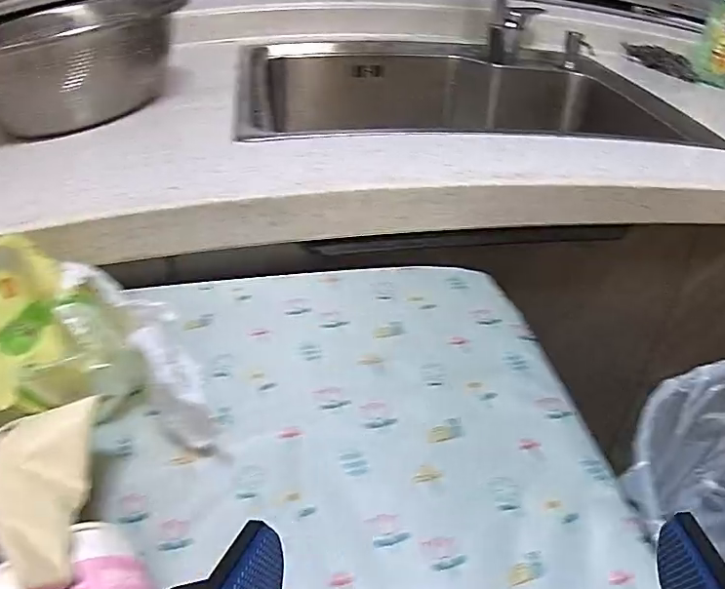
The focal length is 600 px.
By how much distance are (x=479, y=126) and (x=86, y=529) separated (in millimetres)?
842

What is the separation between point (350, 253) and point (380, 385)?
0.138 m

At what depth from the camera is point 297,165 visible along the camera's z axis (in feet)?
1.566

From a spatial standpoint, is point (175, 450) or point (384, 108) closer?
point (175, 450)

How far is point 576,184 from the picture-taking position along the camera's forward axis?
475 millimetres

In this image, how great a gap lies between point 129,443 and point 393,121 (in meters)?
0.708

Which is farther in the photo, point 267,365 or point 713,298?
point 713,298

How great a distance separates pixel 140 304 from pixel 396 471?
0.550ft

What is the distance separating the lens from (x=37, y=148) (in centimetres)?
53.2

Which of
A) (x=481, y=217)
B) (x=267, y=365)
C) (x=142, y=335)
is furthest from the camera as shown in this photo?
(x=481, y=217)

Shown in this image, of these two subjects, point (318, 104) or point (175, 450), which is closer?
point (175, 450)

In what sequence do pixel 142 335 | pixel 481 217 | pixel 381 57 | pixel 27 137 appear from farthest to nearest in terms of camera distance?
pixel 381 57
pixel 27 137
pixel 481 217
pixel 142 335

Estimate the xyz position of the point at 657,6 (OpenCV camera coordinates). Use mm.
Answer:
(556, -599, 1002)

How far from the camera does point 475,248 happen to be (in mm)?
505

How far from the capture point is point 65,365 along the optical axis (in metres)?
0.302

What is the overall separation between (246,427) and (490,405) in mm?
146

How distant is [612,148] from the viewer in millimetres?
553

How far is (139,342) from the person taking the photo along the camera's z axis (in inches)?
12.05

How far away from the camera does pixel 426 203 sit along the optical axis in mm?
461

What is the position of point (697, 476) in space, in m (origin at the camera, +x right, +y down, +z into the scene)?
(0.277, 0.150, 0.429)

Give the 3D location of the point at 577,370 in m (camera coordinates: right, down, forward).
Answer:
(0.236, 0.082, 0.630)

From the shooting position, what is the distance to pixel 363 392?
14.28 inches

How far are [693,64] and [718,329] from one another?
1.832ft
